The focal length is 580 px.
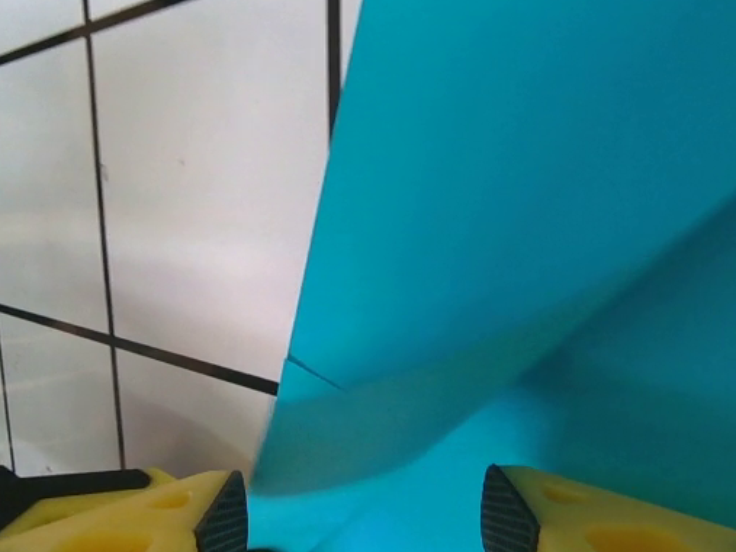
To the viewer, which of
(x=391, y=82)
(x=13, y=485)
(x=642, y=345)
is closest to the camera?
(x=642, y=345)

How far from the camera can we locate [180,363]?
0.17 meters

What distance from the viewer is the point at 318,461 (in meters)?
0.13

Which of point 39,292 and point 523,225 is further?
point 39,292

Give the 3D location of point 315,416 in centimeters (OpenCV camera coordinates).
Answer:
(-1.2, 3.3, 13.3)

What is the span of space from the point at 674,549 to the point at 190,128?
0.14 m

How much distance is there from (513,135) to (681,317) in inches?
1.51

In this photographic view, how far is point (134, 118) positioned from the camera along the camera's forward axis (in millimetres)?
167

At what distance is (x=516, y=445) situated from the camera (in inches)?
4.01

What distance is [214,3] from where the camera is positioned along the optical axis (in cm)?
14.1

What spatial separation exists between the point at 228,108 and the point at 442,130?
63mm

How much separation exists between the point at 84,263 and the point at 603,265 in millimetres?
172

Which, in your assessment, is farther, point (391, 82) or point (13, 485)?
point (13, 485)

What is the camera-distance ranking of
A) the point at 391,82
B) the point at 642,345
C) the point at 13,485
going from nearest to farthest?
the point at 642,345 → the point at 391,82 → the point at 13,485

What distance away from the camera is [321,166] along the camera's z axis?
127 millimetres

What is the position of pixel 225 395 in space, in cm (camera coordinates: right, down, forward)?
(-4.0, 3.3, 15.8)

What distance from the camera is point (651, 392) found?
0.287ft

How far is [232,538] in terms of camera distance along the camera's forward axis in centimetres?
9.0

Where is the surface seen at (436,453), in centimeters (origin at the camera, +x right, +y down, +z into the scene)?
(1.3, 3.5, 11.3)

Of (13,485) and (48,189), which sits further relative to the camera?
(48,189)

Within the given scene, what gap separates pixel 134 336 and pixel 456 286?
121 millimetres

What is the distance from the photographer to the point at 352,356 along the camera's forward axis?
124 mm
